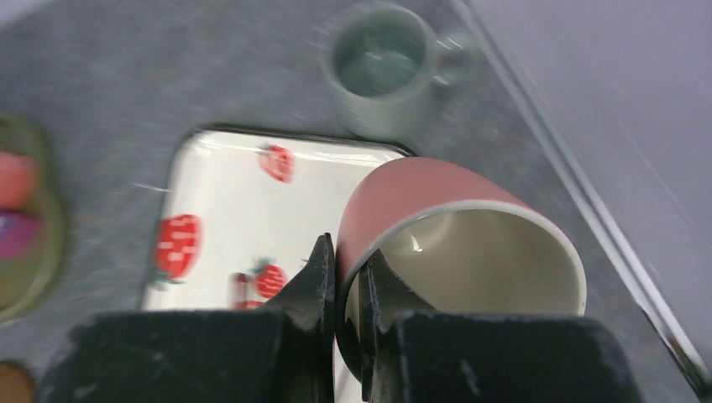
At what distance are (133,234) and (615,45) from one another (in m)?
0.476

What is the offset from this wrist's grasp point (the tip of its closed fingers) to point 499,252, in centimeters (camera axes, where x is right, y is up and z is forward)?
(6.4, -0.5, 0.7)

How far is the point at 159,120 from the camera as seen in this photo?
41.3 cm

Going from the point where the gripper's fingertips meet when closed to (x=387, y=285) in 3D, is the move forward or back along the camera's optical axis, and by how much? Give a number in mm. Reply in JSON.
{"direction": "back", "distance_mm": 57}

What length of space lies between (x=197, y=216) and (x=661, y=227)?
43.1cm

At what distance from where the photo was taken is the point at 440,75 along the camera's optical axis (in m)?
0.374

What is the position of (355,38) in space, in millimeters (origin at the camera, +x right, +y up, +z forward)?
(1, 154, 339)

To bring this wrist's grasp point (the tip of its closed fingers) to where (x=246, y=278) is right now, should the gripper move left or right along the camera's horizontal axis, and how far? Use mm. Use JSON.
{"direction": "left", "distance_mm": 106}

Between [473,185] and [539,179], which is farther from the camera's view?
[539,179]

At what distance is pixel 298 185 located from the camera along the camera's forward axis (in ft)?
1.217

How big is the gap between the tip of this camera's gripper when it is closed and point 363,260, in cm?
4.7

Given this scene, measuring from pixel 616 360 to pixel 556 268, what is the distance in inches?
4.08

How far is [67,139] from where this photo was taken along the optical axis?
0.427 metres

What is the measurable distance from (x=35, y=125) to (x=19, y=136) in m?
0.020

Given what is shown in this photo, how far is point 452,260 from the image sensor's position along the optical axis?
17.9 centimetres

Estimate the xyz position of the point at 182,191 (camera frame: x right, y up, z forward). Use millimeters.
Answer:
(-183, 13, 386)

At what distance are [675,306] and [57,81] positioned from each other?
70.7 cm

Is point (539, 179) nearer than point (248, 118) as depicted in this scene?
Yes

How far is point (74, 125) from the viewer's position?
0.429m

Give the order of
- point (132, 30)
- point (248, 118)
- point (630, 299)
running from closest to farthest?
1. point (630, 299)
2. point (248, 118)
3. point (132, 30)

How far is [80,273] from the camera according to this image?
1.292 ft

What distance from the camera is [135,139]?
41.3 cm

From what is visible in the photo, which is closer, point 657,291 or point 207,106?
point 657,291

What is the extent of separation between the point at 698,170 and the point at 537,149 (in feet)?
0.398

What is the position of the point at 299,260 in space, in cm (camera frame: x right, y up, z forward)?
(-5.4, -5.7, 35.8)

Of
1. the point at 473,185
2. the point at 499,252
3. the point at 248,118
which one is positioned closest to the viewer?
the point at 473,185

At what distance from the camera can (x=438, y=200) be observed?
10.5 centimetres
